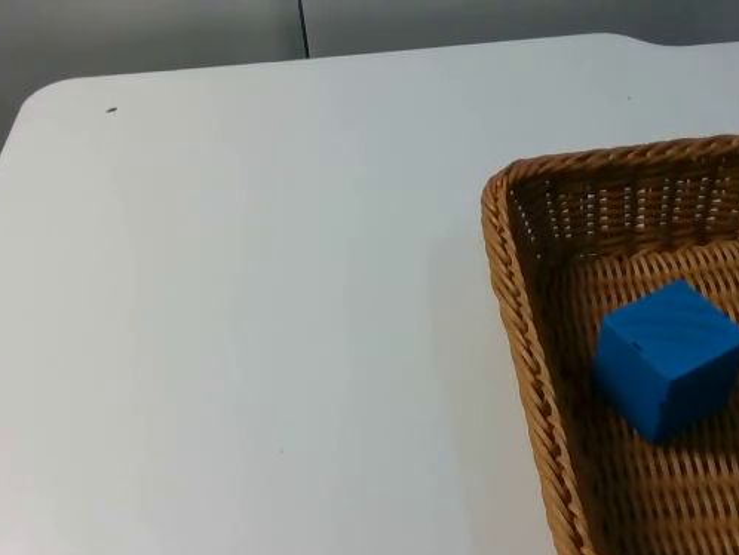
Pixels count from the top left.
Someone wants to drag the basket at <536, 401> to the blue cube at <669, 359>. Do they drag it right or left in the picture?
right
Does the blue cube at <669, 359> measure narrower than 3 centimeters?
No.
